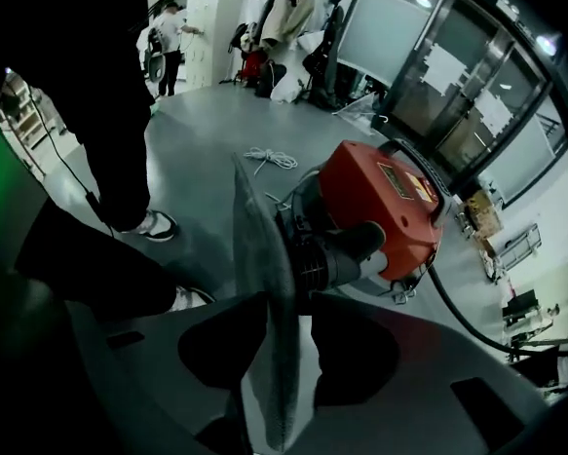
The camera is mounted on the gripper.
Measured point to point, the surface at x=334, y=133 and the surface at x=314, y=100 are 0.80 meters apart.
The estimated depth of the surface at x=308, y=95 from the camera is 1.52 meters.
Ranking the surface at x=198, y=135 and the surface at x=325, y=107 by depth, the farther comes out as the surface at x=325, y=107.
